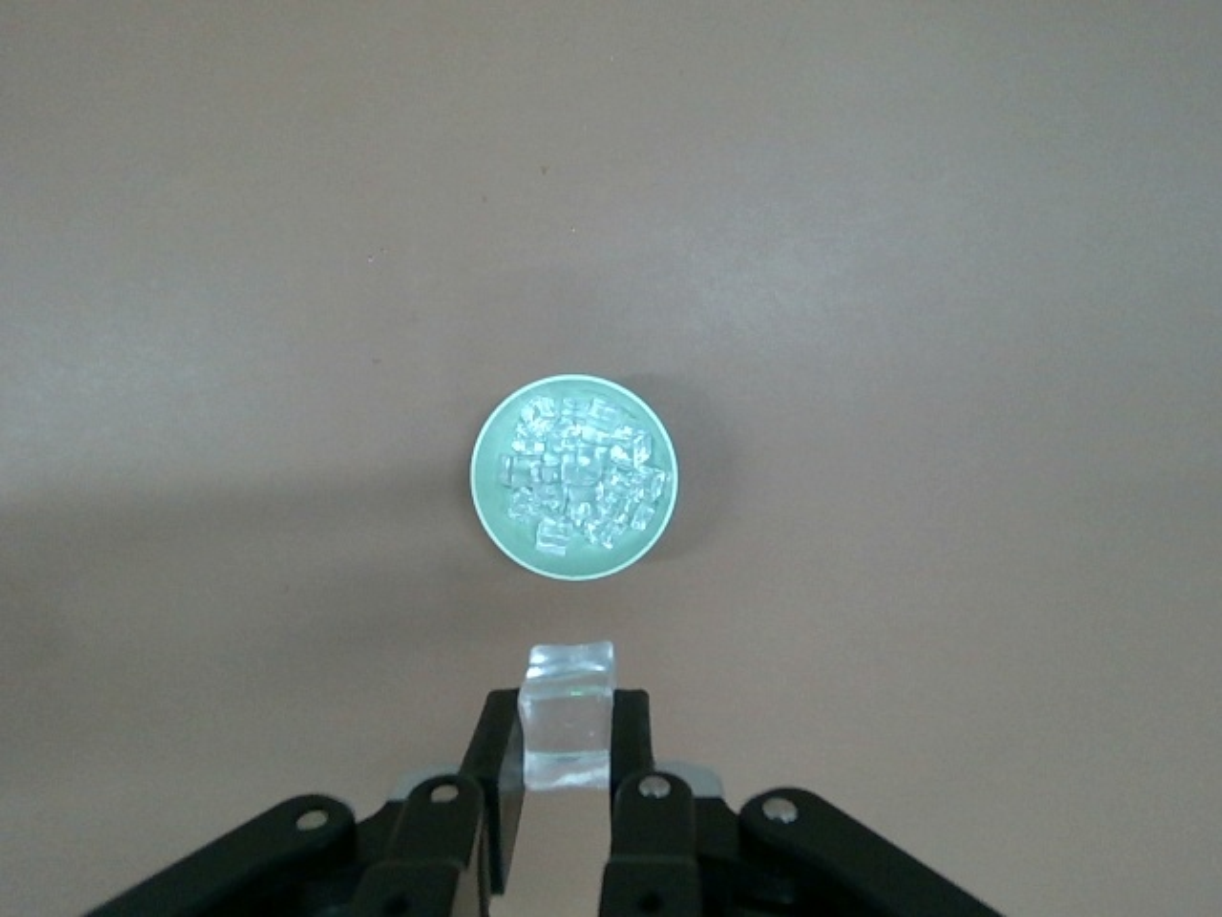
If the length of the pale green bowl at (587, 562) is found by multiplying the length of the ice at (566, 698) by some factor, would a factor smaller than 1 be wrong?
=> Yes.
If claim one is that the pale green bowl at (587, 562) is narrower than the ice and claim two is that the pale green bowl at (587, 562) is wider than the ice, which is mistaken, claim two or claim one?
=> Claim one.
